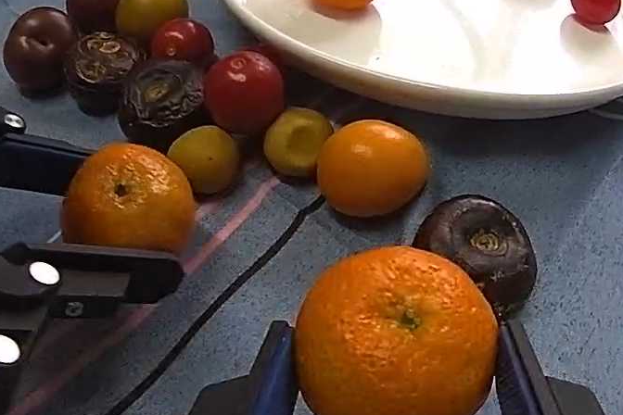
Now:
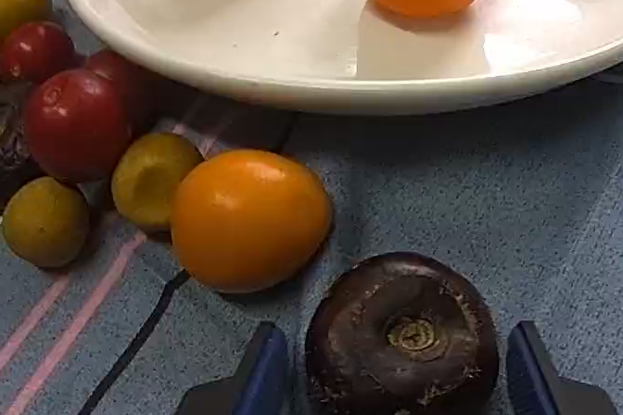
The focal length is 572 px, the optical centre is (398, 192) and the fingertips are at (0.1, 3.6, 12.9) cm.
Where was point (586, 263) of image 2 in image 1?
[592, 220]
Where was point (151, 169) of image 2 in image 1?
[302, 128]
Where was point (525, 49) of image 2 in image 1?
[551, 81]
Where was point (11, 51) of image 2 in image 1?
[165, 36]
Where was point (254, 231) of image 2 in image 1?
[381, 172]
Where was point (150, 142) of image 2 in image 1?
[297, 112]
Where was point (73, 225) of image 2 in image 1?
[231, 162]
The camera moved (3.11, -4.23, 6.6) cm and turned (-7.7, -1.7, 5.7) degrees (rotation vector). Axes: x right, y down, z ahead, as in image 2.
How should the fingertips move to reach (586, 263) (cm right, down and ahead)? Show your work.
Match in image 1: (592, 220)
Lens distortion: small
Corrected for the turn = (592, 220) rotated by (7.7, 1.7, -5.7) degrees = (610, 122)
Parallax in y = 122 − 263 = -141 px
Pixels from centre = 122 − 192 = -70 px
Depth = (focal length × move down − pixels from centre × move ahead) / parallax = (572 × (-4.23) − (-70) × 6.6) / (-141) = (-2419.56 − (-462)) / (-141) = -1957.56 / (-141) = 13.9 cm
Right of the camera ≈ 4.8 cm
Down from the camera ≈ 1.8 cm
From the fingertips = (right, down, depth) − fingertips = (4.8, 1.8, 13.9) − (0.1, 3.6, 12.9) = (4.7, -1.8, 1.0) cm
Between the fingers? maybe
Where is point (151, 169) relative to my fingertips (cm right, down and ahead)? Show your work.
Match in image 1: (302, 128)
Lens distortion: too large to triangulate
Depth ≈ 13.9 cm
Right of the camera ≈ -6.4 cm
Down from the camera ≈ -0.6 cm
From the fingertips = (right, down, depth) − fingertips = (-6.4, -0.6, 13.9) − (0.1, 3.6, 12.9) = (-6.5, -4.2, 1.0) cm
Between the fingers? no
